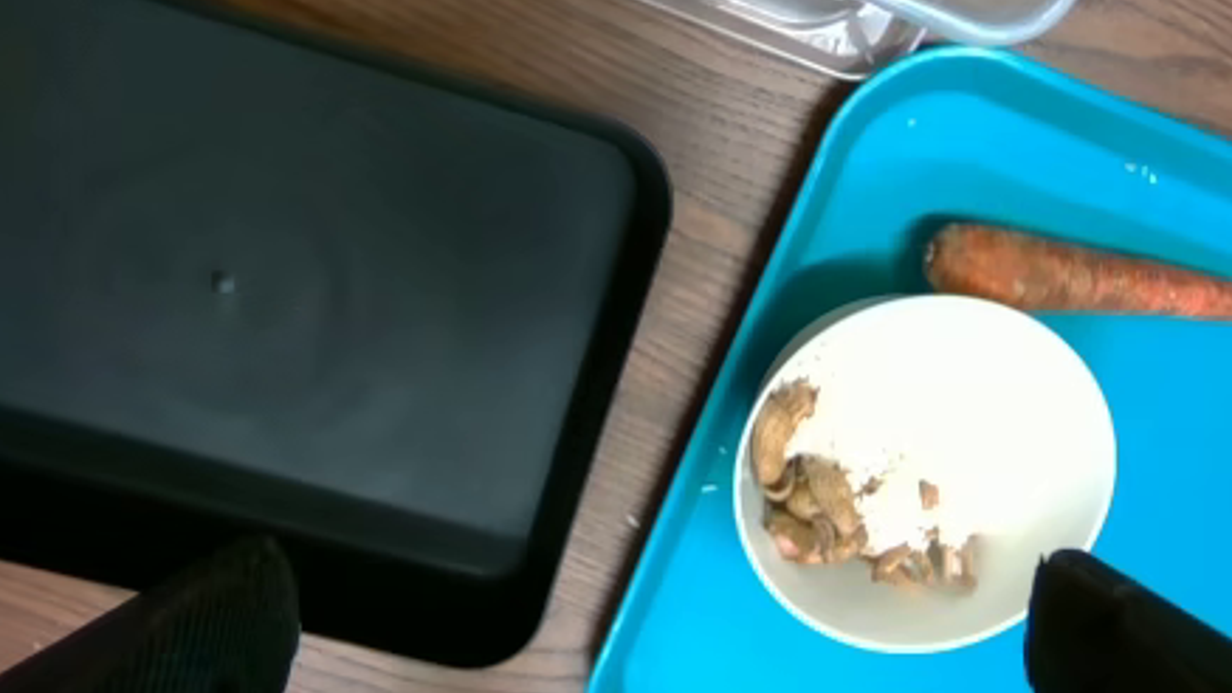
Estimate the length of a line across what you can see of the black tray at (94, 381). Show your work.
True span ≈ 18.8 cm
Edge pixels: (53, 567), (225, 15)
Span in the image = sqrt((225 - 53)^2 + (567 - 15)^2) = 578 px
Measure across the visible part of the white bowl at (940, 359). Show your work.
True span ≈ 11.8 cm
Edge pixels: (737, 474), (1115, 474)
Span in the image = 1115 - 737 = 378 px
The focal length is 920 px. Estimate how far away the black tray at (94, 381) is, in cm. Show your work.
Distance from the camera = focal length * true span / span in the image = 920 * 18.8 / 578 = 29.9 cm
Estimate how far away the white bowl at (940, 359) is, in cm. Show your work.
Distance from the camera = focal length * true span / span in the image = 920 * 11.8 / 378 = 28.7 cm
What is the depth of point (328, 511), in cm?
32.7
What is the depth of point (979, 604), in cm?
30.3
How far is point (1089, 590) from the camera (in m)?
0.084
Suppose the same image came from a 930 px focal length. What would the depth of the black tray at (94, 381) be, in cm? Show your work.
Distance from the camera = focal length * true span / span in the image = 930 * 18.8 / 578 = 30.2 cm
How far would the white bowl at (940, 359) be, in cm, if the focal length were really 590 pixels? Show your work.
Distance from the camera = focal length * true span / span in the image = 590 * 11.8 / 378 = 18.4 cm
